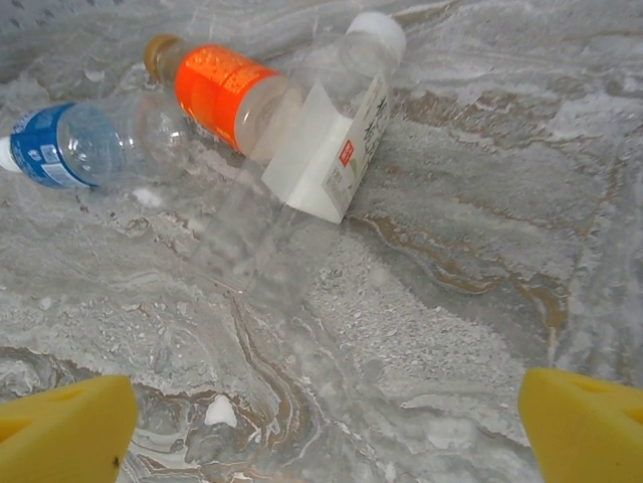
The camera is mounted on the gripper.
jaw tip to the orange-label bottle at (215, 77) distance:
226 mm
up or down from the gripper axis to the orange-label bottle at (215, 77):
up
